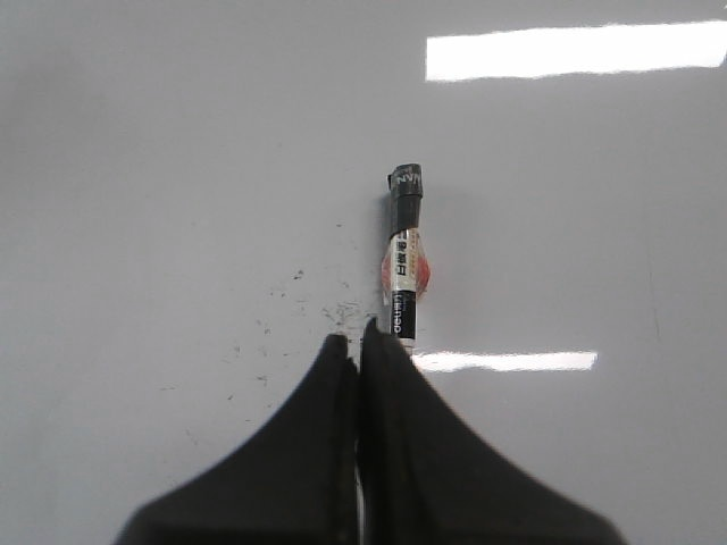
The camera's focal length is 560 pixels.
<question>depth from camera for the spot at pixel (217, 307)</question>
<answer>Roughly 0.352 meters</answer>
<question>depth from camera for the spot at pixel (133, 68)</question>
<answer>Roughly 0.399 meters</answer>
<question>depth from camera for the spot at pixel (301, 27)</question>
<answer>Roughly 0.401 meters</answer>
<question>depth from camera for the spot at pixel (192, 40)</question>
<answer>Roughly 0.403 meters</answer>
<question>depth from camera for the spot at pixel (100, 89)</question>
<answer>Roughly 0.396 meters</answer>
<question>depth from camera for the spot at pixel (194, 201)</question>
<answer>Roughly 0.371 meters</answer>
